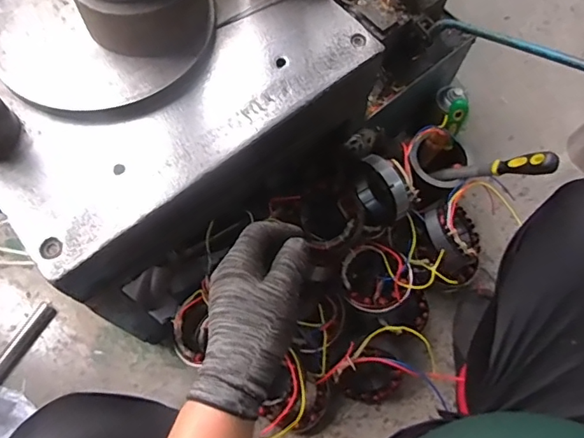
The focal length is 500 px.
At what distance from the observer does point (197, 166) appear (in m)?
0.524

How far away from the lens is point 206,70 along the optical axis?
571 mm

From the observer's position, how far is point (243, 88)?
1.857 ft

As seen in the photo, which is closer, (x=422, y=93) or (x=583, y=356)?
(x=583, y=356)

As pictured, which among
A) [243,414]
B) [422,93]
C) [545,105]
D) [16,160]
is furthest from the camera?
[545,105]

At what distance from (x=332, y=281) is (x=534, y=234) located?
0.328 meters

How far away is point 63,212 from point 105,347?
445mm

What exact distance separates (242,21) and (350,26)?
137 millimetres

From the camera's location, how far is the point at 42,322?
2.918 ft

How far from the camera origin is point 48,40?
1.816 feet

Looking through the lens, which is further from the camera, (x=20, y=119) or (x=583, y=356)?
(x=20, y=119)

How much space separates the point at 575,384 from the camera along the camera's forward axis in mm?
472

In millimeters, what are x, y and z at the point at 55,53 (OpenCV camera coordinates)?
(-275, -193, 550)

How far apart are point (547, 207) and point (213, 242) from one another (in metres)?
0.491

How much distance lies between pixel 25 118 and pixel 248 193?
0.379 metres

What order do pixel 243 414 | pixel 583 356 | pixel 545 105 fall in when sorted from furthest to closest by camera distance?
1. pixel 545 105
2. pixel 583 356
3. pixel 243 414

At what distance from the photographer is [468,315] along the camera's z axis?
0.905 metres

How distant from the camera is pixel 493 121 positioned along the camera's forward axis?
3.562 feet

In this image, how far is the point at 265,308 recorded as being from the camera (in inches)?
15.83

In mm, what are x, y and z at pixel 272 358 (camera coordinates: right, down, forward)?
(-15, 105, 398)

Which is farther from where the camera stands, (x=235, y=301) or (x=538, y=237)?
(x=538, y=237)

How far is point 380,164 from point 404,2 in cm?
24.9

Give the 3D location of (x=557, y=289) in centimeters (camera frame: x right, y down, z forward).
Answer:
(25.3, 6.5, 49.2)
